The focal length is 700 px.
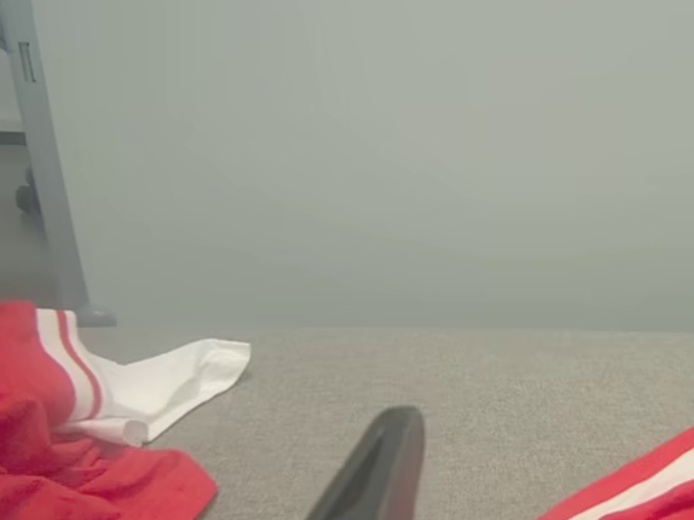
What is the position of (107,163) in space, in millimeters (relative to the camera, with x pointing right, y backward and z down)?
(-220, -791, -88)

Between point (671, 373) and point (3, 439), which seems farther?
point (671, 373)

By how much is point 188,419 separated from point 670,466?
23.2 centimetres

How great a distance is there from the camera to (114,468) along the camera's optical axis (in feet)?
1.03

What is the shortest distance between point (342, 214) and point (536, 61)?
24.7 centimetres

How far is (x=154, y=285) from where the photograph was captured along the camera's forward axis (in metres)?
0.83

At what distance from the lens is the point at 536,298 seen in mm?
769

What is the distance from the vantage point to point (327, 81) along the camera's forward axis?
72.8 centimetres

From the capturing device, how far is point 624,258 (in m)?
0.74

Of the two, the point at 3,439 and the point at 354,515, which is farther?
the point at 3,439

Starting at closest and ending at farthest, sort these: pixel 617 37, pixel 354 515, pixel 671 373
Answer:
pixel 354 515, pixel 671 373, pixel 617 37

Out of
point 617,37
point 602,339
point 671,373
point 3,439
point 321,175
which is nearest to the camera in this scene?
point 3,439

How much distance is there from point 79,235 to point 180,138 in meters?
0.15

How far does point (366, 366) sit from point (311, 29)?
0.40 m

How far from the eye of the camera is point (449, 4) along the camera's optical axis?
0.69 meters

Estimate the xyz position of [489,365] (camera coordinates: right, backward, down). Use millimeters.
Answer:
(82, -414, 62)

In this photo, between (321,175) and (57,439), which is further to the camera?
(321,175)

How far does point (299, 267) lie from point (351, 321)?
79 millimetres

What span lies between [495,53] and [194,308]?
0.41m

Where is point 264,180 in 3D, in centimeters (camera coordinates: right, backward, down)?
(-7.6, -77.0, -7.6)

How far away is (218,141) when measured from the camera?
76.4cm

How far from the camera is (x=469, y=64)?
0.70 meters

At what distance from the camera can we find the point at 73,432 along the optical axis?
1.085ft
